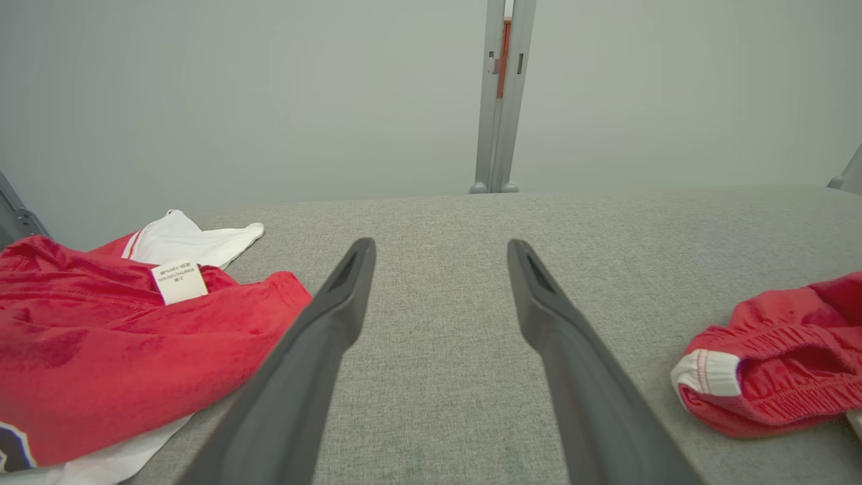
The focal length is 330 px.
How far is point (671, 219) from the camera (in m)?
0.358
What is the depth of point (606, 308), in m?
0.244
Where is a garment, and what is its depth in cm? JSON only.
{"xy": [768, 372], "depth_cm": 15.9}
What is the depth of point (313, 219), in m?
0.363
